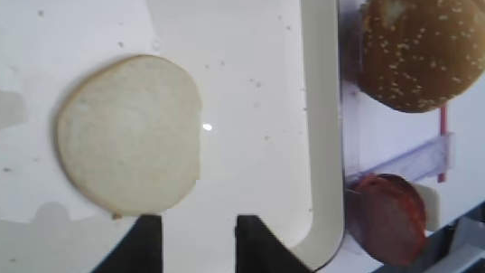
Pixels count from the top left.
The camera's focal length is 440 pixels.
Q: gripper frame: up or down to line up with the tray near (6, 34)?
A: up
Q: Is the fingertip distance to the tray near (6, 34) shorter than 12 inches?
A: yes
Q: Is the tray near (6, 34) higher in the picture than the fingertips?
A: yes
